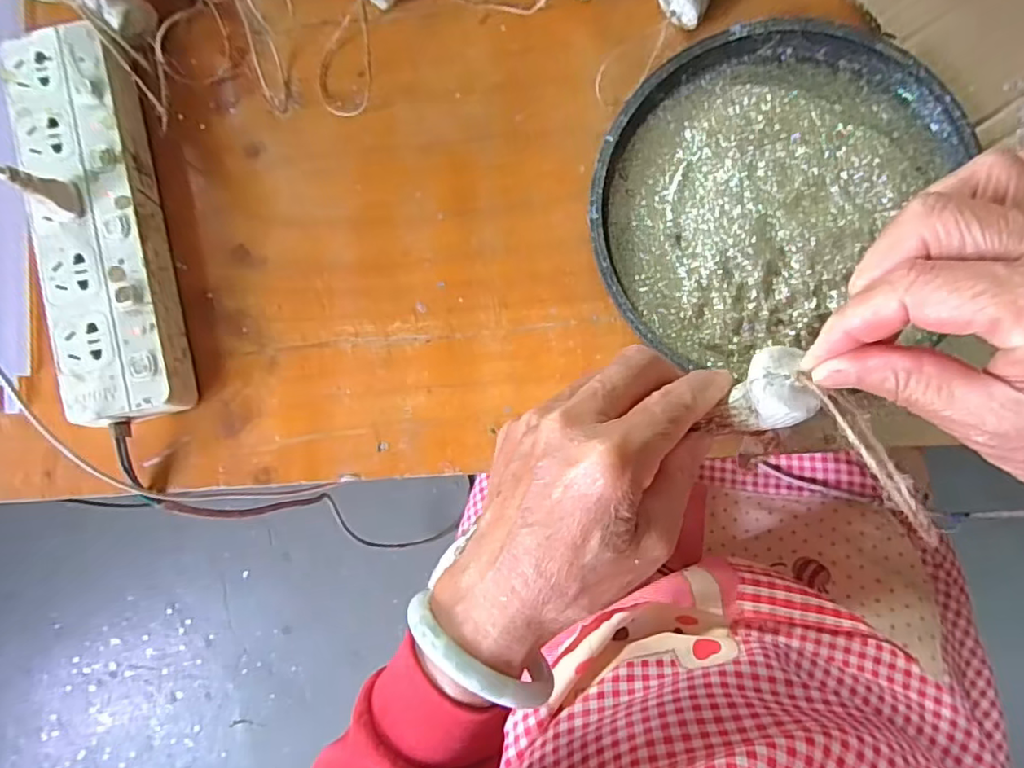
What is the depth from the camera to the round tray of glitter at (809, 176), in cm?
36.1
